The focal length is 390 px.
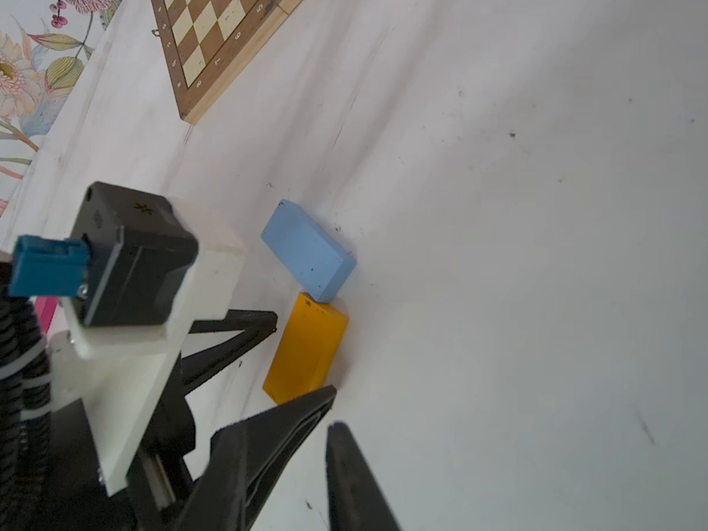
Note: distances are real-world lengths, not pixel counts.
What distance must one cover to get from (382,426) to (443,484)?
0.113 ft

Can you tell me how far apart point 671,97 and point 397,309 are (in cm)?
13.4

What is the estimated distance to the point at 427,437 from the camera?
20.1 cm

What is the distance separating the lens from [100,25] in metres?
0.473

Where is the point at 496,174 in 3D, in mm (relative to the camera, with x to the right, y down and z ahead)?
(64, -40, 194)

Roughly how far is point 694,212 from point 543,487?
0.364 ft

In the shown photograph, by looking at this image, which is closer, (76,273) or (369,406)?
(76,273)

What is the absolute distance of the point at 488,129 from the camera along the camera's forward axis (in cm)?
19.7

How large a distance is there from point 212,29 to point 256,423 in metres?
0.288

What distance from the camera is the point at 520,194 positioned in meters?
0.189

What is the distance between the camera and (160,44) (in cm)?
35.5

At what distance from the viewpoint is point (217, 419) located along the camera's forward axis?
0.271 meters

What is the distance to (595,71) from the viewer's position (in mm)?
178

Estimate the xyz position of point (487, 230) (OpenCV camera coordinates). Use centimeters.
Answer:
(5.9, -1.6, 19.5)

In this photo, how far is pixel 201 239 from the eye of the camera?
0.112m

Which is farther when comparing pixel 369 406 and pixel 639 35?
pixel 369 406

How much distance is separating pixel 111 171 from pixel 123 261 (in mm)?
365

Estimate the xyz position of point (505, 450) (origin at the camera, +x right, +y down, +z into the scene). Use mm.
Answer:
(60, 71, 186)

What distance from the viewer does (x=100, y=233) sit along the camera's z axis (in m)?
0.102

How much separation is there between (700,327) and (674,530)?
64 millimetres

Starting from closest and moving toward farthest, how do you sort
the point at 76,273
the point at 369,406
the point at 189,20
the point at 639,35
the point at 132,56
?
the point at 76,273 < the point at 639,35 < the point at 369,406 < the point at 189,20 < the point at 132,56

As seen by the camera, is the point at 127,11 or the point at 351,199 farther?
the point at 127,11

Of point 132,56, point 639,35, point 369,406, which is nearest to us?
point 639,35
